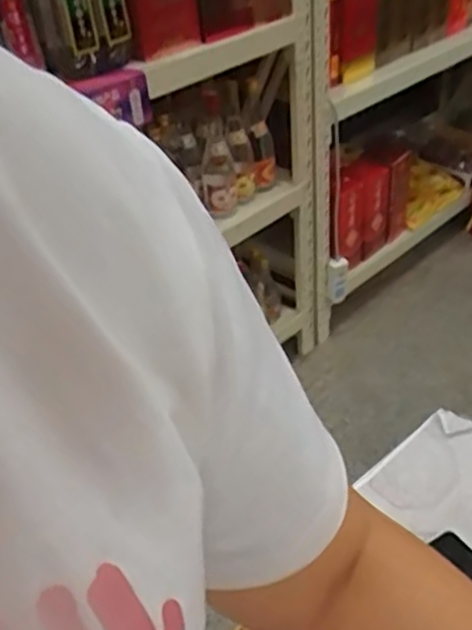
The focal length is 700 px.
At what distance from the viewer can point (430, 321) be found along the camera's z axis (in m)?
1.986

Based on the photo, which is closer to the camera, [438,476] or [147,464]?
[147,464]

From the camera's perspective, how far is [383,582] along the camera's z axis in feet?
1.118

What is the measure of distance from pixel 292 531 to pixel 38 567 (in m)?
0.140

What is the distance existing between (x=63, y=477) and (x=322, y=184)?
1.594m

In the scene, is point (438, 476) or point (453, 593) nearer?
point (453, 593)

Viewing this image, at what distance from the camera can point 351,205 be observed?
1.873m

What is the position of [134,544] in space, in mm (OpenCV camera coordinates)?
(-28, 63, 190)

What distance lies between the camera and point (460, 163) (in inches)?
96.52

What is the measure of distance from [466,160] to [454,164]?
0.201ft

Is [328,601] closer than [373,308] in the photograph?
Yes

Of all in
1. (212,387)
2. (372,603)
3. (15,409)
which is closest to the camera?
(15,409)

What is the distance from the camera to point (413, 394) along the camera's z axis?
71.16 inches

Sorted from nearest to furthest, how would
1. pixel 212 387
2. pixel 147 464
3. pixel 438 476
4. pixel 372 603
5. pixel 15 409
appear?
pixel 15 409 < pixel 147 464 < pixel 212 387 < pixel 372 603 < pixel 438 476

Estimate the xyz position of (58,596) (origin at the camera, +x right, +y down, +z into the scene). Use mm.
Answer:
(-44, 71, 175)

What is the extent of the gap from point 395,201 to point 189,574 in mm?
1920

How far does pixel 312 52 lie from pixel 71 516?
143.2 cm

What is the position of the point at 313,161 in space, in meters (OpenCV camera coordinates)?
(0.184, -0.358, 1.655)

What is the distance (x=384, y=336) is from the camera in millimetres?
1901

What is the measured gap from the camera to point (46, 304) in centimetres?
18.0

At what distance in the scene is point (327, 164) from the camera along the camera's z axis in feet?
5.637

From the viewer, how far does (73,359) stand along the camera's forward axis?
184 millimetres

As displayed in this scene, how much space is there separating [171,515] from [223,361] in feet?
0.170
